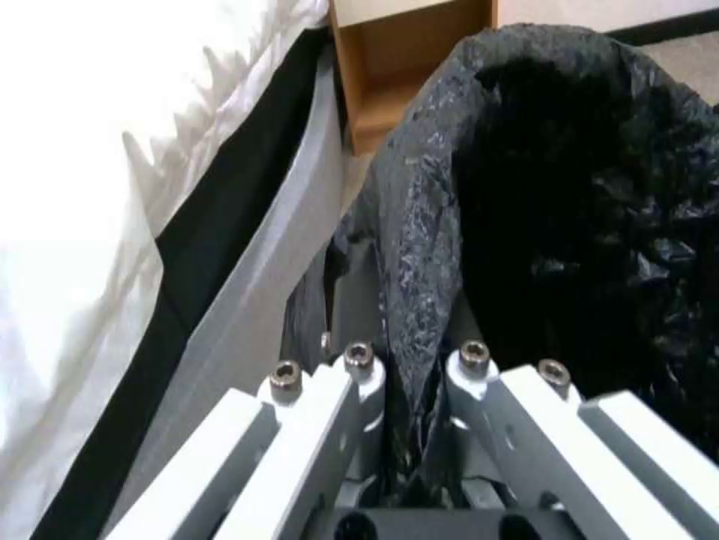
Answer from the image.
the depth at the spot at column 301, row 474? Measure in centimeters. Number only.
6.5

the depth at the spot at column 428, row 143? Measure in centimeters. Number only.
11.7

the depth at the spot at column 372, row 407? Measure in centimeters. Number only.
8.9

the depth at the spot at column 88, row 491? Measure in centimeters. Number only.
34.5

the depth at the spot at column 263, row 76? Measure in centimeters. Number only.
61.2

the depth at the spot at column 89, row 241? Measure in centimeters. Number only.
27.0

